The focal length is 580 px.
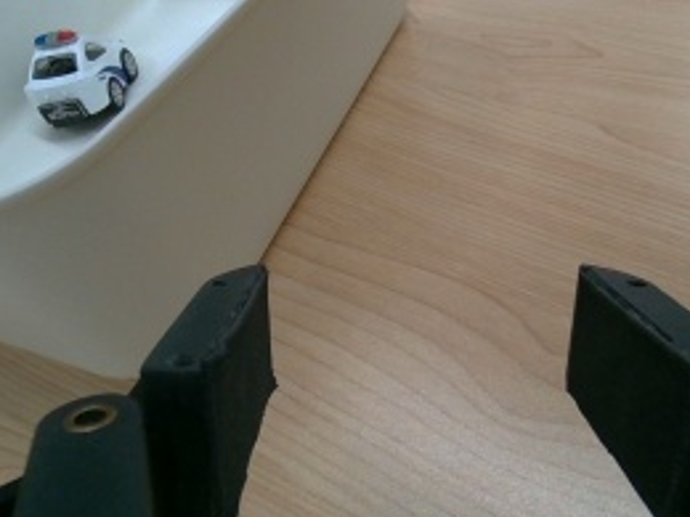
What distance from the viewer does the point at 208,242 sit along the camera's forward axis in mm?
189

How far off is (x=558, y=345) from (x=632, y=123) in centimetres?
11.4

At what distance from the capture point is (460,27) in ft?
0.997

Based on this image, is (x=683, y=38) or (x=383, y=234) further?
(x=683, y=38)

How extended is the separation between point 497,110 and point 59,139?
220mm

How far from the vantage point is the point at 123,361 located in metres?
0.186

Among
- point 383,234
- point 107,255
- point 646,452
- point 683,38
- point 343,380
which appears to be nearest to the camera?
point 646,452

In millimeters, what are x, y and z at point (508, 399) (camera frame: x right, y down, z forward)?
(50, 43, 173)

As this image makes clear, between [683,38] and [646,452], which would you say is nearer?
[646,452]

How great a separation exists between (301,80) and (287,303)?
3.25 inches

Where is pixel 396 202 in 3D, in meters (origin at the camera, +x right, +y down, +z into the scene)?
(0.021, -0.022, 0.234)

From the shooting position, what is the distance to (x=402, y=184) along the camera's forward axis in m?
0.240

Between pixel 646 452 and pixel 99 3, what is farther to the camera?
pixel 99 3

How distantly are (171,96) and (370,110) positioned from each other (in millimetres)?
138

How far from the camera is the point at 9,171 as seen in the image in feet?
0.969

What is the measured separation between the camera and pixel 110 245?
0.154 meters

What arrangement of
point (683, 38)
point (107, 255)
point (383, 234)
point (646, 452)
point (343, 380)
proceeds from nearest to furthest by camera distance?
point (646, 452) < point (107, 255) < point (343, 380) < point (383, 234) < point (683, 38)

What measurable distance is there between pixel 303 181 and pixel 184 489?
0.598ft

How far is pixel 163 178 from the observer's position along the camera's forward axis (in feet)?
0.527

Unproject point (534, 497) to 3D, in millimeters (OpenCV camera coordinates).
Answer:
(52, 66, 155)

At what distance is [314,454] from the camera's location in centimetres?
17.5

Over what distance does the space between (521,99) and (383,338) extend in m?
0.136

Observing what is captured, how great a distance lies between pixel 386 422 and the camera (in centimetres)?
17.6
